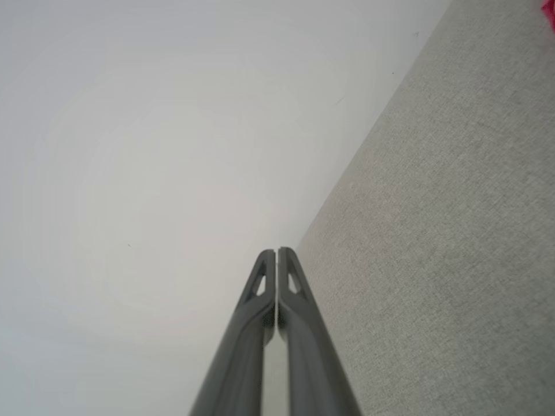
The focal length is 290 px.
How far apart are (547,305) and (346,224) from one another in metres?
0.202

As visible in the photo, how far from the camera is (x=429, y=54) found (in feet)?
0.967

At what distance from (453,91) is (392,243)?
0.447 feet

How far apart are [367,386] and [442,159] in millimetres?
183

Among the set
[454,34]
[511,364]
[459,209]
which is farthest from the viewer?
[454,34]

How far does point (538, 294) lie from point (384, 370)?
0.115 m

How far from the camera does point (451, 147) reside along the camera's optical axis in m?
0.216

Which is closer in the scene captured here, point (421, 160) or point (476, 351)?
point (476, 351)

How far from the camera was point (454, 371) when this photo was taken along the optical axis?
16.2cm

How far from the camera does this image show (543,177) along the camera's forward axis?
0.149 metres

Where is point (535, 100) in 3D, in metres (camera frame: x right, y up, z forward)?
(0.153, 0.064, 0.165)

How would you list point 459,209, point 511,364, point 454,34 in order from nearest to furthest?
point 511,364, point 459,209, point 454,34

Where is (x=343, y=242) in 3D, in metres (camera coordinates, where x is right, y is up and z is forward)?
(0.073, -0.039, 0.320)

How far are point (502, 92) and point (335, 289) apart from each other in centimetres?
21.9

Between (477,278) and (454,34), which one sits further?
(454,34)

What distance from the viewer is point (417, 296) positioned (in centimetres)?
20.1

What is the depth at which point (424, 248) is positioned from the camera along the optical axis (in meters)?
0.209

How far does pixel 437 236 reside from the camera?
0.663 ft

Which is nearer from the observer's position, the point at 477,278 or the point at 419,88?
the point at 477,278

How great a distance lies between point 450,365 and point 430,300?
39 millimetres

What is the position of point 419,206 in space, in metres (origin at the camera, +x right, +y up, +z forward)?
(0.112, 0.001, 0.227)

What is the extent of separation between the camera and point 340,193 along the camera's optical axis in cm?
37.1

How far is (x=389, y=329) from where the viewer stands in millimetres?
214
